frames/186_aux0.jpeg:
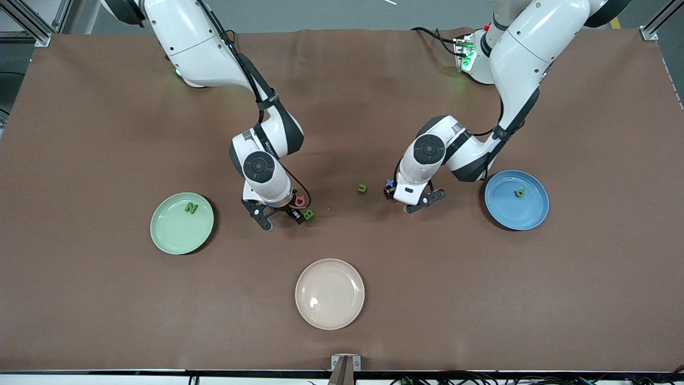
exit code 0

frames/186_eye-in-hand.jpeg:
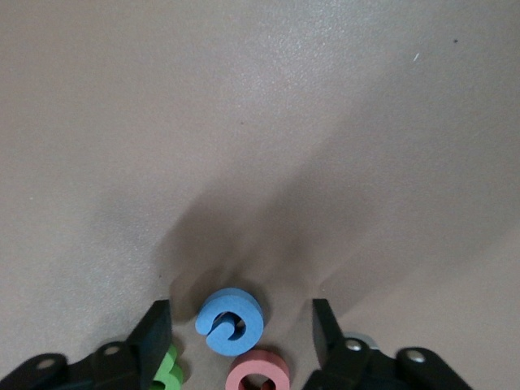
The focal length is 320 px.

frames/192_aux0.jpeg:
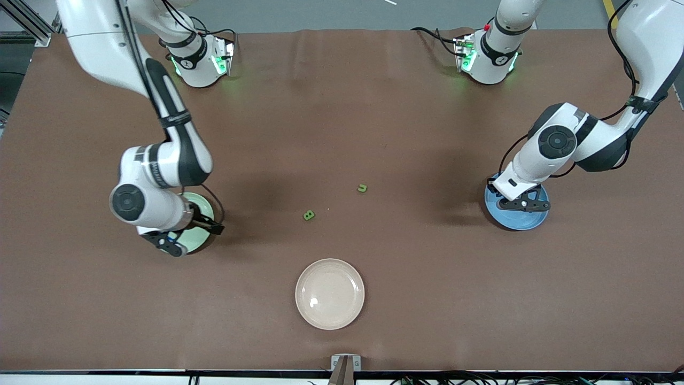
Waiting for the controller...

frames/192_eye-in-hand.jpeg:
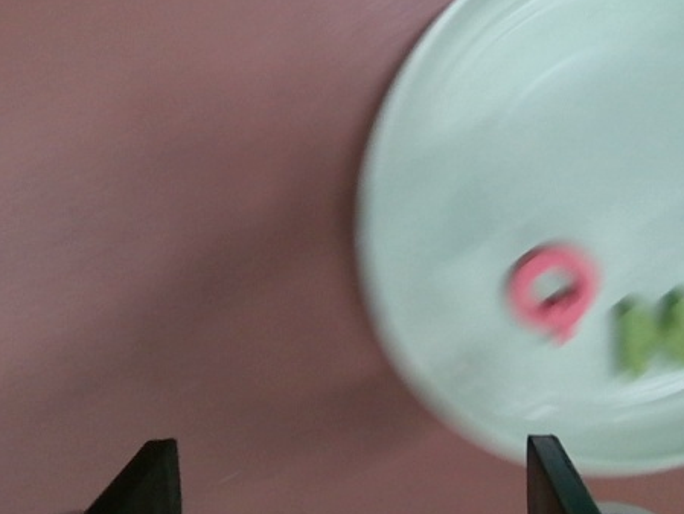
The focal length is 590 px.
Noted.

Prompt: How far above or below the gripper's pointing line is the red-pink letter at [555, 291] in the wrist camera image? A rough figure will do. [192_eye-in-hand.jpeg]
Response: 0.03 metres up relative to the gripper axis.

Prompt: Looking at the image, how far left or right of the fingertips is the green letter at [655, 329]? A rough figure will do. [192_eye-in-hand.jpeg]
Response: It's 0.12 metres to the right.

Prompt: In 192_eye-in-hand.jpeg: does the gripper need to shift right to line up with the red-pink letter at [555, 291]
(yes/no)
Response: yes

